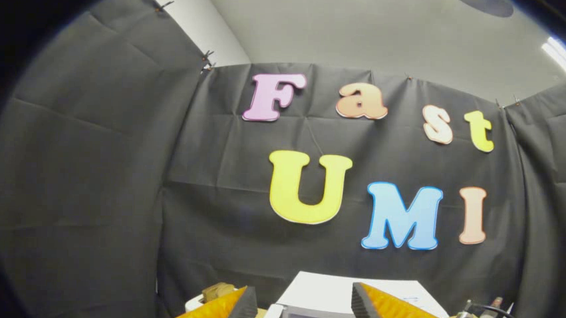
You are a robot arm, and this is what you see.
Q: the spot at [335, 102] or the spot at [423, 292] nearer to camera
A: Comparing the spot at [335, 102] with the spot at [423, 292], the nearer to the camera is the spot at [423, 292].
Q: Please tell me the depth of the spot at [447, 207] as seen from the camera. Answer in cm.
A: Along the camera's viewing axis, the spot at [447, 207] is 73.6 centimetres out.
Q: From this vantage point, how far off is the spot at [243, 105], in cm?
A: The spot at [243, 105] sits 105.8 centimetres from the camera.
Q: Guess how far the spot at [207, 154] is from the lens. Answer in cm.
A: The spot at [207, 154] lies at roughly 95.1 centimetres from the camera.
